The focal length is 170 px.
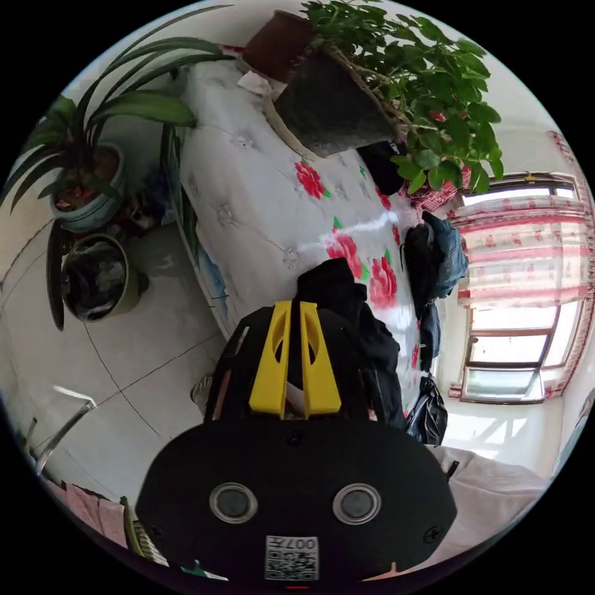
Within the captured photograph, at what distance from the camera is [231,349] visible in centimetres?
8.2

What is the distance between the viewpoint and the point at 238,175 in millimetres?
166

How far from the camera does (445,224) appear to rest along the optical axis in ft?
1.45

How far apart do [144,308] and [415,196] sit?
1.38m

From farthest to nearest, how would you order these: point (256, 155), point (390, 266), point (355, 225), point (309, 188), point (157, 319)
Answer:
point (157, 319), point (390, 266), point (355, 225), point (309, 188), point (256, 155)

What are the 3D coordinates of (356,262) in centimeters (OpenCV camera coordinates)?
(10.6, -7.5, 31.4)

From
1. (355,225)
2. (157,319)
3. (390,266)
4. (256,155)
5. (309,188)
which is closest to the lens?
(256,155)

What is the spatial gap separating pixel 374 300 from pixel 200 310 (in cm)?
78.1

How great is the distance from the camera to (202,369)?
29.93 inches

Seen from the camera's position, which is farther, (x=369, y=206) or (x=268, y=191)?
(x=369, y=206)

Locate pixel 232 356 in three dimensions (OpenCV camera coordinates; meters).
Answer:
(-0.033, 0.026, 0.079)

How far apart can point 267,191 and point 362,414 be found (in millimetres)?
228

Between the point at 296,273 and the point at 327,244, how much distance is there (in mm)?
80

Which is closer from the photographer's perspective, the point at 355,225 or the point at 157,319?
the point at 355,225

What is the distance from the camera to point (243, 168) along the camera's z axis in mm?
166

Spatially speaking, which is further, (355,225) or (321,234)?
(355,225)

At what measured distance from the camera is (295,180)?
0.21 m

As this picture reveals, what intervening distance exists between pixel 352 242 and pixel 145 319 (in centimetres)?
86.1

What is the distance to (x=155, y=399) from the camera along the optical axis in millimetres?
579

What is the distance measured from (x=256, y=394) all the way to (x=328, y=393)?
0.03 meters

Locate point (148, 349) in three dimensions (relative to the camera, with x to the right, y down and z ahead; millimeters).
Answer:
(-686, 212, 597)

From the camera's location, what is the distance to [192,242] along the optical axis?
0.40 metres

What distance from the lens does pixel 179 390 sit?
66.5 cm
